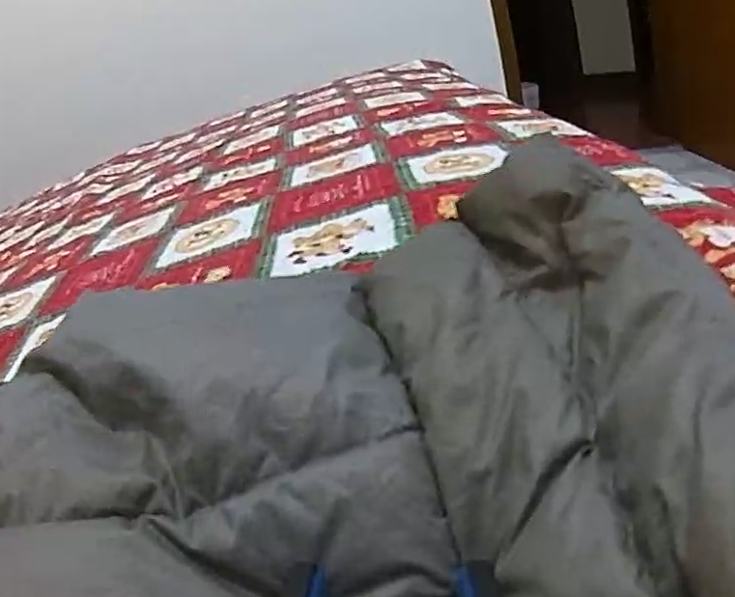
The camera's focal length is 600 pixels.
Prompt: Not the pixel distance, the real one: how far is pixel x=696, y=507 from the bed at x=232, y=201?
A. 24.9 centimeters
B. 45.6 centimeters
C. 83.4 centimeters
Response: B.

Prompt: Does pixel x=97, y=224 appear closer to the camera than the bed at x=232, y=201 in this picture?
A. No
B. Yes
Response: A.

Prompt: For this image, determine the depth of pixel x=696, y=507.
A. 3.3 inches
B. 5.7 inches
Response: A.

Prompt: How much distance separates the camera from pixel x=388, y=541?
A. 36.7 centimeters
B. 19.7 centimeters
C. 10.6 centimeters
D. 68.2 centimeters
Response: C.

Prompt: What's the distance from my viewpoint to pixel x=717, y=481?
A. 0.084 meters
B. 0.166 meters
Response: A.

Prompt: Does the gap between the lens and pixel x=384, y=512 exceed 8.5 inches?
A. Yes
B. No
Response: B.

